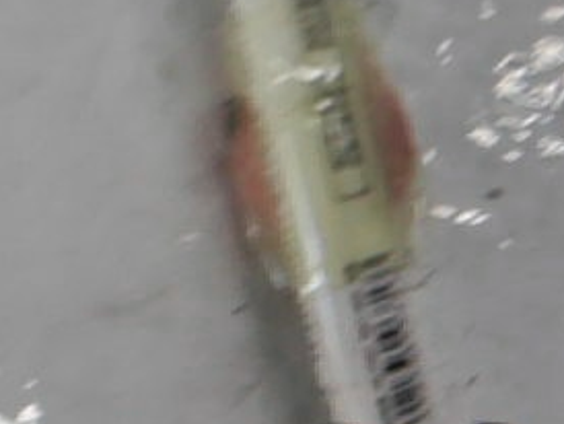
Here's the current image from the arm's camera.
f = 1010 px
Depth order question: does the spot at pixel <540, 31> come after the spot at pixel <196, 50> going away from the camera?
[a] Yes [b] No
[a] Yes
depth of the spot at pixel <270, 334>
[a] 39 centimeters [b] 11 centimeters [c] 17 centimeters [d] 26 centimeters
[c] 17 centimeters
How far does the camera sit from the spot at pixel <134, 33>?
[a] 16 centimeters [b] 33 centimeters [c] 64 centimeters
[a] 16 centimeters
What's the as-the-crow-flies distance from the spot at pixel <270, 334> to the spot at pixel <134, 33>?
[a] 3 centimeters [b] 5 centimeters
[b] 5 centimeters
